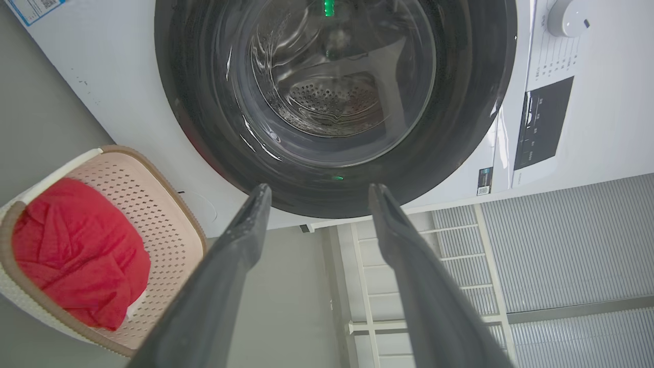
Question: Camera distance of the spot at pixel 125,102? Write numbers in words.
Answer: Forty-five centimetres

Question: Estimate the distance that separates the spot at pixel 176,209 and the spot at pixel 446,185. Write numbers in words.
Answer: Fifty-six centimetres

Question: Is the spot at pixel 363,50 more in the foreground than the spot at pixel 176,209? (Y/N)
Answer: Y

